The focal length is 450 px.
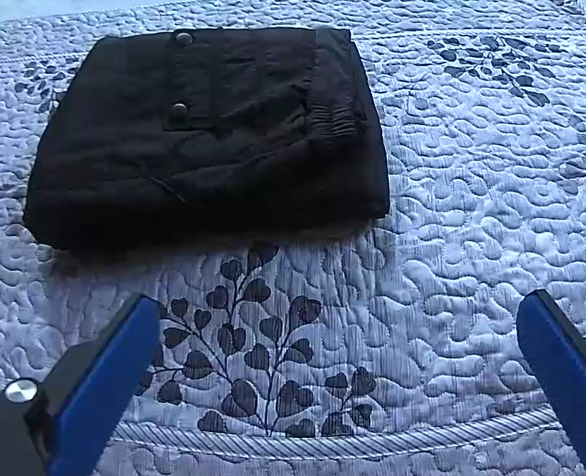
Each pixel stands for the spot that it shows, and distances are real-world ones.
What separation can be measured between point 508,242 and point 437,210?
6.7 cm

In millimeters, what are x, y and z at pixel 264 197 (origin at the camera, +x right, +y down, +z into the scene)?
(-21, -29, 331)

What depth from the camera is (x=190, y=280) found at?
0.359 metres

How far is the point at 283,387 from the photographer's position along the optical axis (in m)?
0.312

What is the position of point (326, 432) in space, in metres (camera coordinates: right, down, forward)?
(0.020, 0.137, 0.294)

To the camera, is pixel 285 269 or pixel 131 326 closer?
pixel 131 326

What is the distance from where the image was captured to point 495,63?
1.554 feet

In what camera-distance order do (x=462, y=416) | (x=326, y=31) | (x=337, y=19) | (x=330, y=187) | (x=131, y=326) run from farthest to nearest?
(x=337, y=19) → (x=326, y=31) → (x=330, y=187) → (x=462, y=416) → (x=131, y=326)

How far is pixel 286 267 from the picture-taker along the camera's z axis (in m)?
0.358

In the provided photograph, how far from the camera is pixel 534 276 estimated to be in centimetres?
32.1

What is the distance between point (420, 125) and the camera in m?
0.428

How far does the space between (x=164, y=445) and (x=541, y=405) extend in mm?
274

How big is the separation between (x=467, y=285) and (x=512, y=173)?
12.8cm

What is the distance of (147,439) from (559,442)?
29.7 centimetres

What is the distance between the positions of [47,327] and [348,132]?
299mm

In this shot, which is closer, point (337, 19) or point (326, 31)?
point (326, 31)

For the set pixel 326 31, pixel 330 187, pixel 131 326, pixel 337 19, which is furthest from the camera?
pixel 337 19

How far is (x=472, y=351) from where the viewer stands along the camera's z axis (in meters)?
0.305

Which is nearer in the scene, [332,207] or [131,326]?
[131,326]

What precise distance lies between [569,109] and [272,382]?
41.6 cm

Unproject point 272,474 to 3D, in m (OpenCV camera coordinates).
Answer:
(-0.018, 0.165, 0.280)

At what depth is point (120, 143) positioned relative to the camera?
1.123ft

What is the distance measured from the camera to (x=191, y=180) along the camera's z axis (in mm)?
324
